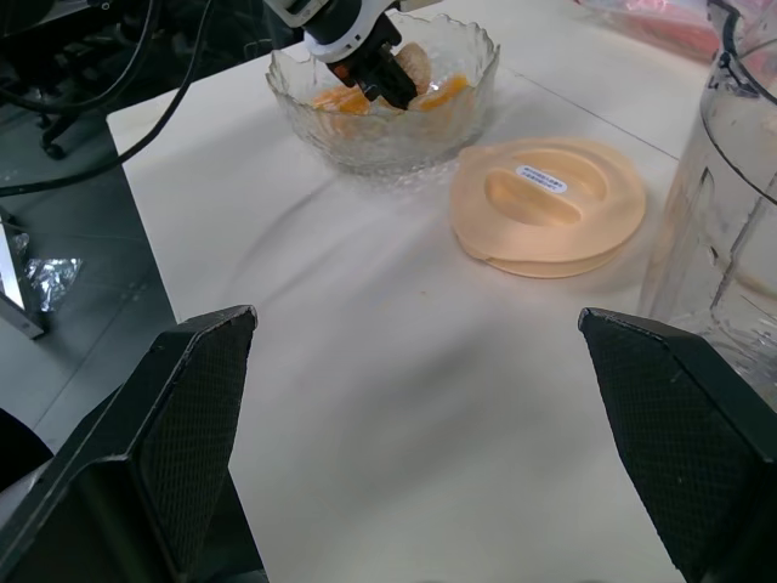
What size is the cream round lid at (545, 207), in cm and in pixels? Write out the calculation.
Real size ≈ 13.1 cm
Edge pixels: (451, 207), (645, 207)
Size in the image = 645 - 451 = 194 px
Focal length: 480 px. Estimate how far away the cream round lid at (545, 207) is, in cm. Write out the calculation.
Depth = focal length · real size / size in the image = 480 · 13.1 / 194 = 32.4 cm
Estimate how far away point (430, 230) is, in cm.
34.9
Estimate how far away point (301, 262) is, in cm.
34.6
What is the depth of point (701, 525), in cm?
6.5
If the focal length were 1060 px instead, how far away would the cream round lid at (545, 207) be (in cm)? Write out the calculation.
Depth = focal length · real size / size in the image = 1060 · 13.1 / 194 = 71.6 cm
